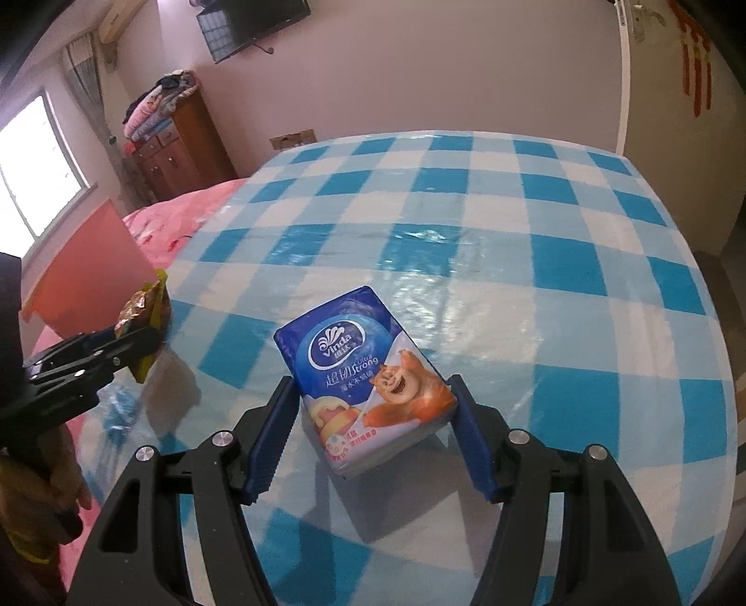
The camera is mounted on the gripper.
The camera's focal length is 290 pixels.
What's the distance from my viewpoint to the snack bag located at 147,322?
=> About 14.6 centimetres.
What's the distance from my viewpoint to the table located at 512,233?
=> About 20.1 centimetres.
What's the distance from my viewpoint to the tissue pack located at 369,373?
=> About 10.7 centimetres.
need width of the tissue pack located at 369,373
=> About 5.0 centimetres.
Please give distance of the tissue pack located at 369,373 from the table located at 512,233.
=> About 16.7 centimetres.
